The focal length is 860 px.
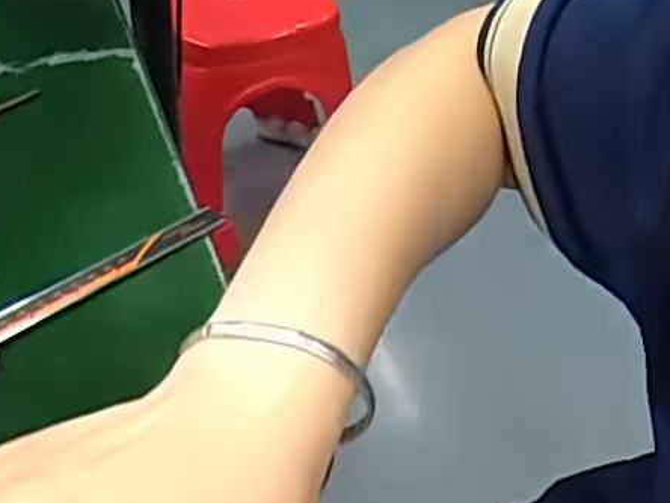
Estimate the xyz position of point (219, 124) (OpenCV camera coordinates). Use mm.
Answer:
(-176, -193, 1293)

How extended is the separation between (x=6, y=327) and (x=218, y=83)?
2.838ft

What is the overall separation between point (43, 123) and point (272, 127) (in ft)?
3.621

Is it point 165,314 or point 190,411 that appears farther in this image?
point 165,314

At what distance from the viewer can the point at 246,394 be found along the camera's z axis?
0.741 ft

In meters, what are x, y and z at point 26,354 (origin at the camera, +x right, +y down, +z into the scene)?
(-0.150, 0.050, 0.415)

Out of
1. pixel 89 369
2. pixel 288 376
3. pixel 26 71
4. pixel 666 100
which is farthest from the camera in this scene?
pixel 26 71

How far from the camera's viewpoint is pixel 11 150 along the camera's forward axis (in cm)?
61.9

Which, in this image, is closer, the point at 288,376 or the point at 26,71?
the point at 288,376

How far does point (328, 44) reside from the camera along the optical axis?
1217 mm

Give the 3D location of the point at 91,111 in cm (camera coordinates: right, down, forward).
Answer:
(-18.0, -10.3, 62.0)

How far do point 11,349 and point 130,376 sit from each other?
59mm

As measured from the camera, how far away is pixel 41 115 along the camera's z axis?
2.009ft

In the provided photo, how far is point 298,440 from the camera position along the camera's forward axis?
0.727 ft

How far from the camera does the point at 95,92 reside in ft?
2.011

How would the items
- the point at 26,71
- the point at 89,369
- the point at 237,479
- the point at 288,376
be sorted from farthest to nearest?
the point at 26,71, the point at 89,369, the point at 288,376, the point at 237,479

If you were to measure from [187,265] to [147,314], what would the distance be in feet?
0.126

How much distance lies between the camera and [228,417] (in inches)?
8.65

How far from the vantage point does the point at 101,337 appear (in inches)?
16.87

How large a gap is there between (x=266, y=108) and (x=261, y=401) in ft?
4.801

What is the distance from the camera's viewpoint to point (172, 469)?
0.657ft

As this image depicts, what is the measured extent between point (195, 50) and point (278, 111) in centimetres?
48.1
